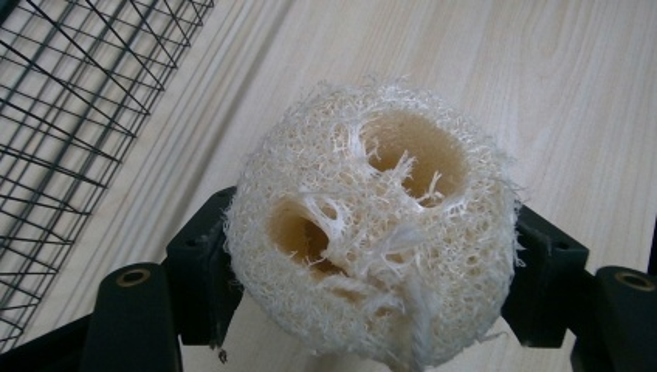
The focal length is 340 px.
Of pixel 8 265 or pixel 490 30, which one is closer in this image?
pixel 8 265

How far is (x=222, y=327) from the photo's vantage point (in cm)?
7.5

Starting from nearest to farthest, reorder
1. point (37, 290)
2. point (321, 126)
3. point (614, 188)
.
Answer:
1. point (321, 126)
2. point (37, 290)
3. point (614, 188)

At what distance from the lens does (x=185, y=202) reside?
15.4cm

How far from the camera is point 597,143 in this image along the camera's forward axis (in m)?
0.17

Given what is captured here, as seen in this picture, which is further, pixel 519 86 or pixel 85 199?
pixel 519 86

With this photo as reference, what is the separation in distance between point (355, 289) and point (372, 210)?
0.61 inches

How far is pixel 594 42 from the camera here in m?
0.18

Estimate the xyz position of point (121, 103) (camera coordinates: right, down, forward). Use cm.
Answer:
(-9.9, -4.0, 16.0)

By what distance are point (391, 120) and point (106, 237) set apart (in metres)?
0.14

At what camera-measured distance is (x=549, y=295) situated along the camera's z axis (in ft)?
0.23

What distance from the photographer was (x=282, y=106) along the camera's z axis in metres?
0.17

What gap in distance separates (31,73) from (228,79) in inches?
3.72

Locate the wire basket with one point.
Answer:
(68, 117)

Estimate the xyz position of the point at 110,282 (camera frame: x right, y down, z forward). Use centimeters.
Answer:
(-4.1, 1.8, 6.3)

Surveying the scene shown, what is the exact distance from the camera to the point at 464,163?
0.235ft

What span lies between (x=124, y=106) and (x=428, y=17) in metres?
0.16

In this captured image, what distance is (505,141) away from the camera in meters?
0.17
